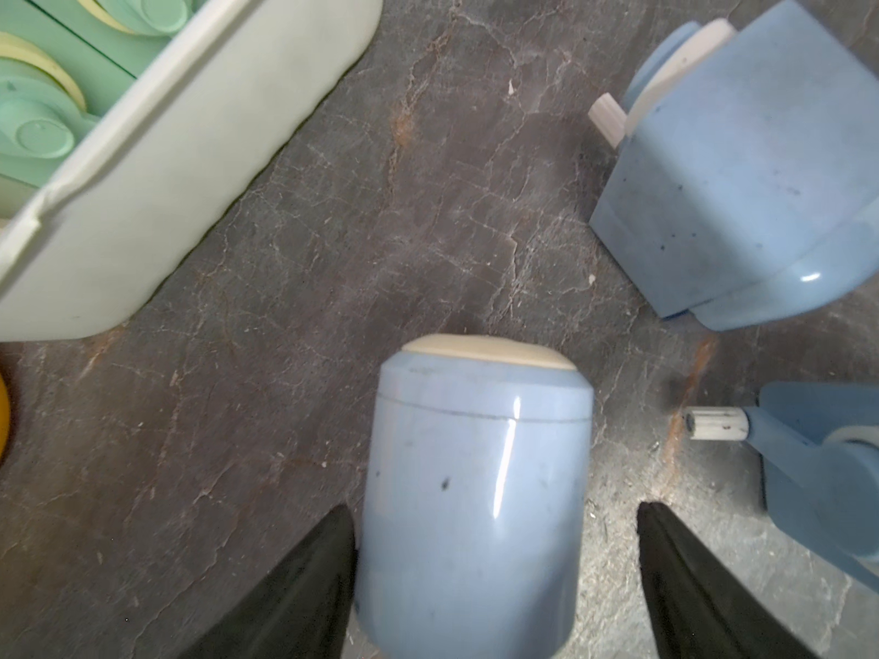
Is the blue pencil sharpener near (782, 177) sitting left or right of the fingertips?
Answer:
right
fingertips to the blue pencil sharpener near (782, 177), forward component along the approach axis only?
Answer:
approximately 3.1 cm
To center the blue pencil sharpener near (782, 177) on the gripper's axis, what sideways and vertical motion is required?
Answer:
right 6.9 cm, then up 7.7 cm
